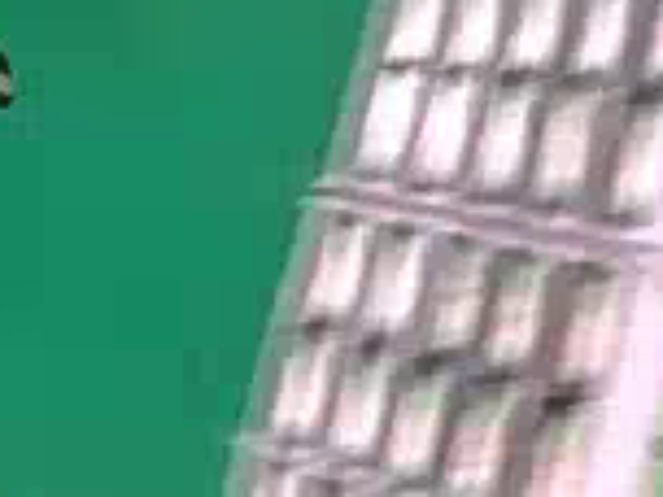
<question>Taking 20 cm as the threshold, is the point at (37, 381) beyond it from the camera? Reply YES or NO.</question>
<answer>YES</answer>
<question>The point at (67, 250) nearer to the lens than the point at (272, 372)? Reply YES or NO.</question>
<answer>YES</answer>
<question>How far would I have to move to get from the point at (37, 381) to the point at (15, 285) in a straight line? (in centimeters)</question>
<answer>5.1</answer>
<question>At what distance from the camera does the point at (15, 285) appear? (in centimeters)</question>
<answer>45.2</answer>
<question>How far is the point at (207, 80) from where the picture was taken? (in centimeters)</question>
<answer>53.3</answer>
